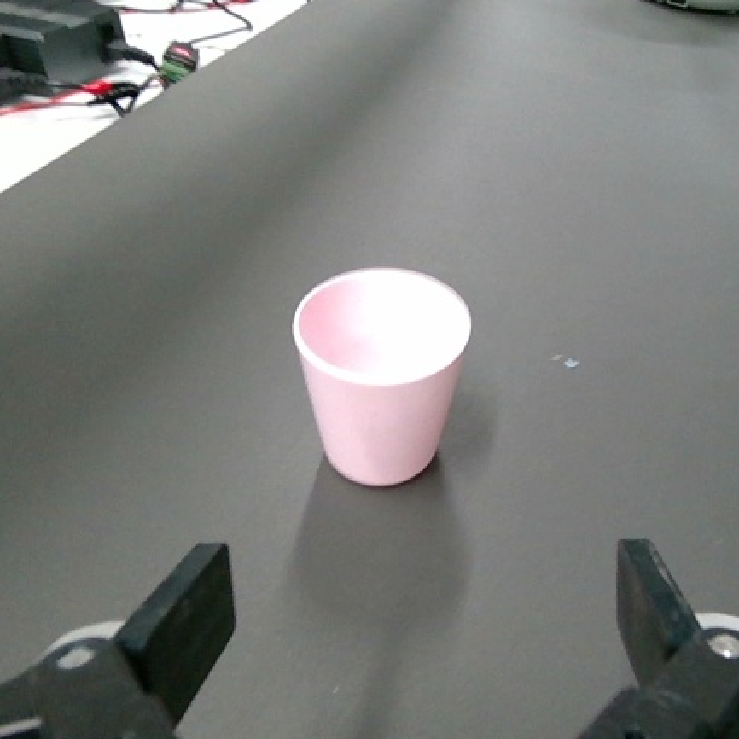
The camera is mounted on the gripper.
<question>How far would my fingertips travel in a straight line to get to the pink cup at (383, 333)? (in cm) Answer in JSON.</question>
<answer>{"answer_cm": 17.3}</answer>
